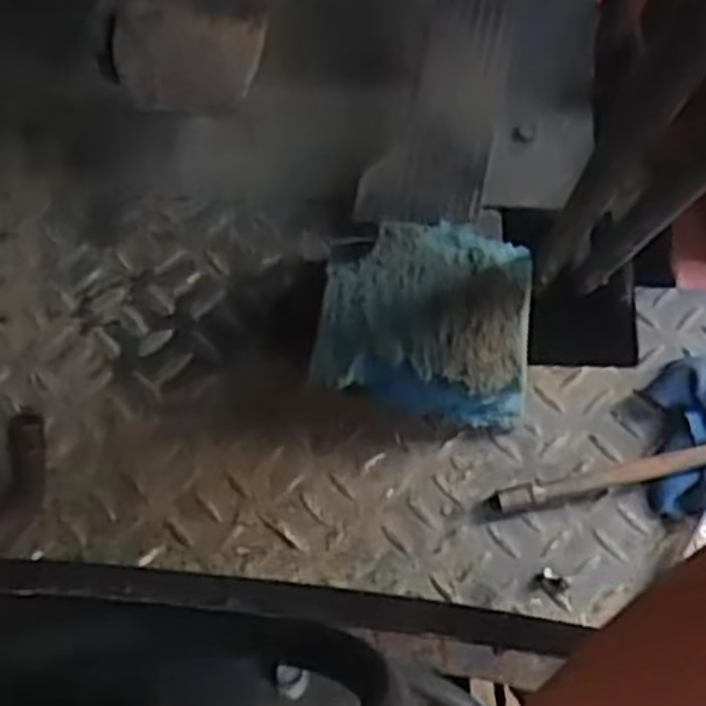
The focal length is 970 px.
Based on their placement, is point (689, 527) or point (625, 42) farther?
point (625, 42)

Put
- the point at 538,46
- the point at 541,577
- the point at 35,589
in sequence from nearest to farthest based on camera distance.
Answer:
the point at 35,589 < the point at 541,577 < the point at 538,46

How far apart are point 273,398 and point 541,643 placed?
30.6 cm

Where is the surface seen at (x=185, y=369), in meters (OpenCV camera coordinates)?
(-0.097, 0.009, 0.579)

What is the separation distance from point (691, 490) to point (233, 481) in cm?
25.5

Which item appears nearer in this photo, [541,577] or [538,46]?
[541,577]

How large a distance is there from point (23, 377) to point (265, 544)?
0.174m

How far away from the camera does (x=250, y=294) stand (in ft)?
1.952

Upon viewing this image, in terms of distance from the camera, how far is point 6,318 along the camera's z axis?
23.28 inches

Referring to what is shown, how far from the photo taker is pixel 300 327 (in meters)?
0.588

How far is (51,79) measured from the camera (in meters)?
0.660

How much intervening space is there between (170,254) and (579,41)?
300 millimetres

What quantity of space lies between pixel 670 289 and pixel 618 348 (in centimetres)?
4.9

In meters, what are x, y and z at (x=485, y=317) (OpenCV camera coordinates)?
(0.071, -0.019, 0.514)

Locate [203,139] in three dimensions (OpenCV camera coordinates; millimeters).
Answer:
(-93, -136, 619)

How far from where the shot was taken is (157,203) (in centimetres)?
62.2

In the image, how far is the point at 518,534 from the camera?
1.750ft

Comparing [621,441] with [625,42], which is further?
[625,42]

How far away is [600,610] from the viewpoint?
1.698 feet

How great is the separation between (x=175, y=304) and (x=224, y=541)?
0.148 metres

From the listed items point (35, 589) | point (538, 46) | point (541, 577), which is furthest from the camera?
point (538, 46)

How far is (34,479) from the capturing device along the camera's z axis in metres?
0.530

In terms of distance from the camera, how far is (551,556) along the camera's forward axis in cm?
52.7
